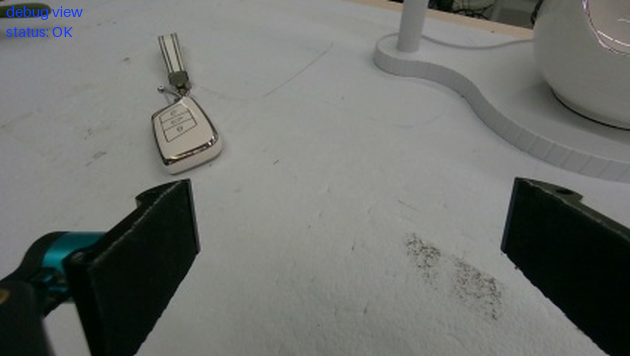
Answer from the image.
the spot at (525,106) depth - 9 inches
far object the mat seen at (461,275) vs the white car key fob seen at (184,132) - the white car key fob
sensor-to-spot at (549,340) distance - 6 inches
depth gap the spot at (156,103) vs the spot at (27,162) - 2 inches
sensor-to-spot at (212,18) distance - 15 inches
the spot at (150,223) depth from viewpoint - 3 inches
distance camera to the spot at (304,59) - 12 inches
